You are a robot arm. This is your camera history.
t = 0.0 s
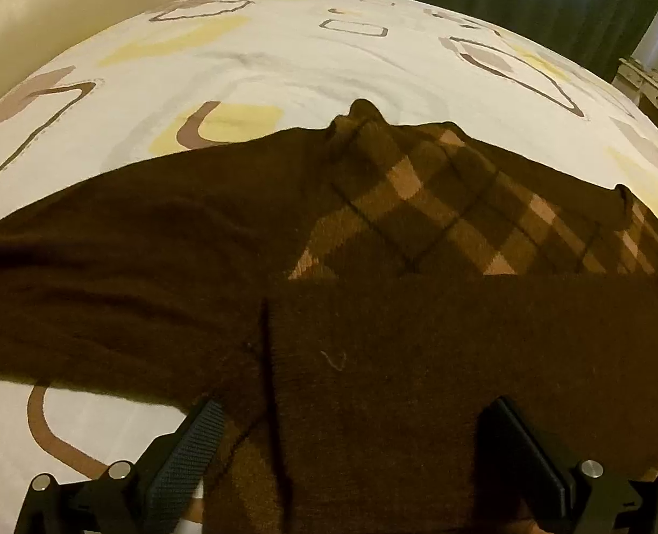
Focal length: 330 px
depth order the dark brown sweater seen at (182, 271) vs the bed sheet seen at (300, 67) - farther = bed sheet
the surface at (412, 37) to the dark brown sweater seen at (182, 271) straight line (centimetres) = 52.3
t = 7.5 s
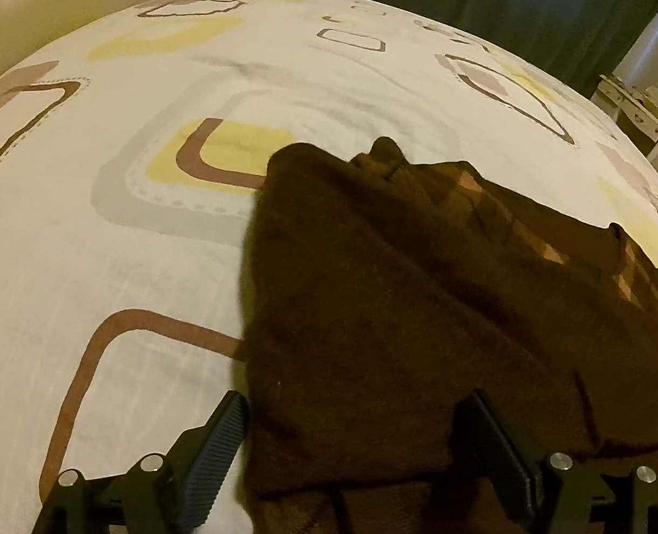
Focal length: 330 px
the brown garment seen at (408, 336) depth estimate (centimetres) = 10.9
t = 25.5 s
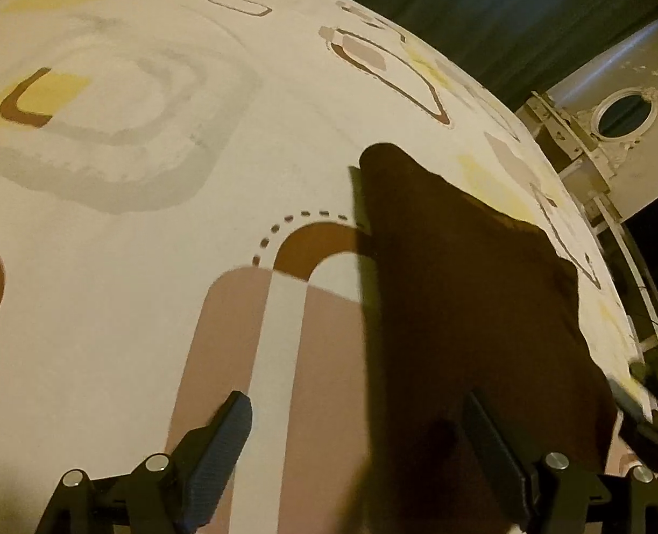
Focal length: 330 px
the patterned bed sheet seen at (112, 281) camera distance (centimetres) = 11.5
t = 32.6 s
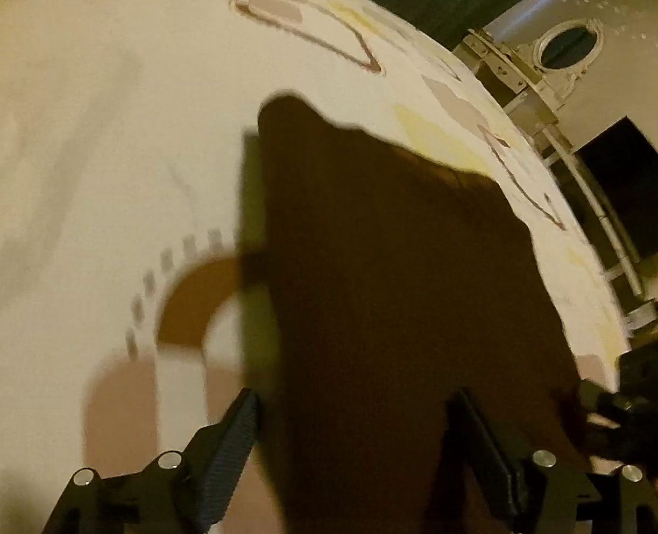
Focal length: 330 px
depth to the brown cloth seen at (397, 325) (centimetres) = 13.1
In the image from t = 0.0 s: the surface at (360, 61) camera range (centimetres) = 31.0
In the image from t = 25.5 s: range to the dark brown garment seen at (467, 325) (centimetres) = 14.9
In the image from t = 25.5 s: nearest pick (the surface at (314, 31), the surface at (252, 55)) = surface at (252, 55)
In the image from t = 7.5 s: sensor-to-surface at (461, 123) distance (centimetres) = 28.8
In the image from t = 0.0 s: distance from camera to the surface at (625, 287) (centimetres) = 14.4
